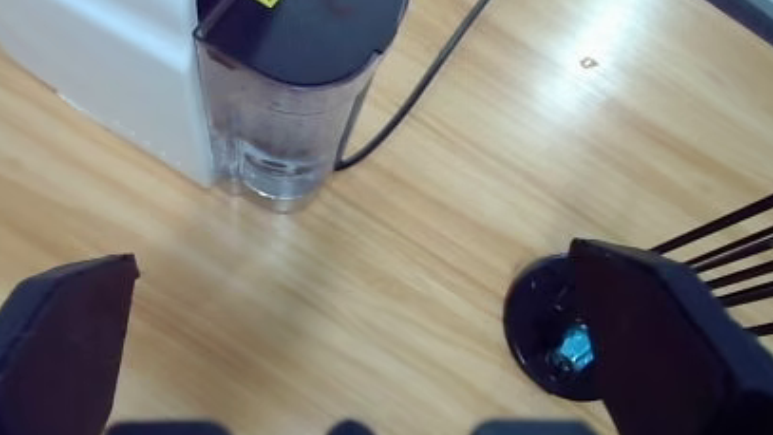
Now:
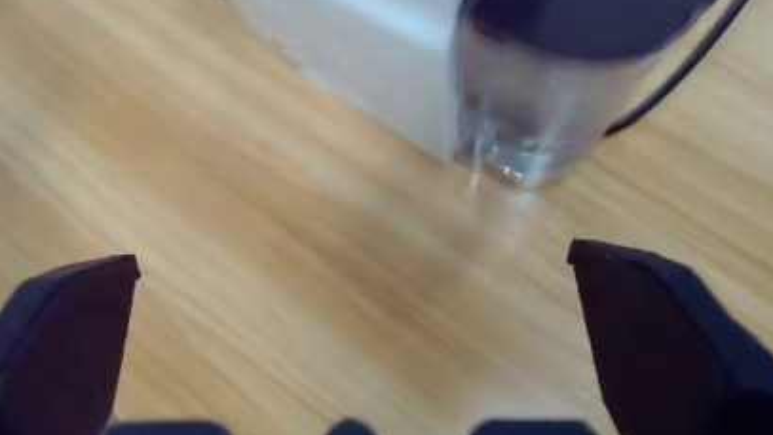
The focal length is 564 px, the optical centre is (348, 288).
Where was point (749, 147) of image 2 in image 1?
[442, 181]
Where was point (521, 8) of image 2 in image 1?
[245, 39]
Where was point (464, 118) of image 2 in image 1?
[215, 141]
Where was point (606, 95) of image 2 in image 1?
[320, 117]
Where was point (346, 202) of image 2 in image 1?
[106, 220]
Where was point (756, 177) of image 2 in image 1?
[449, 204]
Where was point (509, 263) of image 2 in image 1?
[265, 274]
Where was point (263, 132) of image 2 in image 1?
[13, 150]
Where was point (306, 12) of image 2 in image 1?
[58, 30]
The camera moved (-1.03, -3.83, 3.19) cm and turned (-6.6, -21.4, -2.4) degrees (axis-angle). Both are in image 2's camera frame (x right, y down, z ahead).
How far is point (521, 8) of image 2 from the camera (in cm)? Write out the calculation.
Same point in image 1: (245, 39)
Lens distortion: small
With the camera's turn undone = (245, 39) rotated by (6.6, 21.4, 2.4) degrees = (471, -45)
Disparity in y = -45 - 8 = -53 px
Pixels from centre = -45 - 288 = -333 px
Depth = (focal length * move down - pixels from centre * move ahead) / disparity = (564 * (-3.83) - (-333) * 3.19) / (-53) = (-2160.12 - (-1062.27)) / (-53) = -1097.85 / (-53) = 20.7 cm
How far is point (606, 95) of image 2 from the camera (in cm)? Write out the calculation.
Same point in image 1: (320, 117)
Lens distortion: small
With the camera's turn undone = (320, 117) rotated by (6.6, 21.4, 2.4) degrees = (551, 34)
Disparity in y = 34 - 95 = -61 px
Pixels from centre = 34 - 288 = -254 px
Depth = (focal length * move down - pixels from centre * move ahead) / disparity = (564 * (-3.83) - (-254) * 3.19) / (-61) = (-2160.12 - (-810.26)) / (-61) = -1349.86 / (-61) = 22.1 cm
